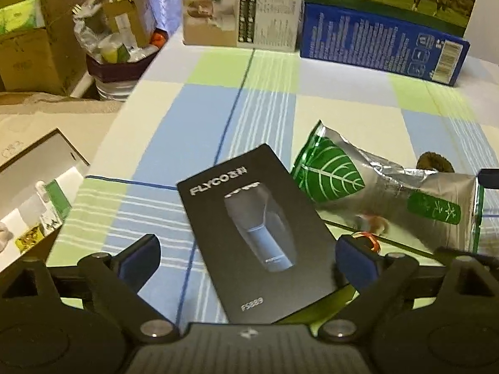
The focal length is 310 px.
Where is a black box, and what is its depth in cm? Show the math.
Location: (265, 244)
Edges: (207, 269), (320, 218)
Apparent size = √((320 - 207)² + (269 - 218)²) = 124 px
Physical size ≈ 7.6 cm
Distance = focal length × physical size / apparent size = 310 × 7.6 / 124 = 19.0 cm
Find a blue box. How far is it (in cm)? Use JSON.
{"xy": [337, 34], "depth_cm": 42.7}
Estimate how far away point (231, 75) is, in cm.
41.5
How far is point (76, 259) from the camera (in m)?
0.218
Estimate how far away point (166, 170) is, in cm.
29.2
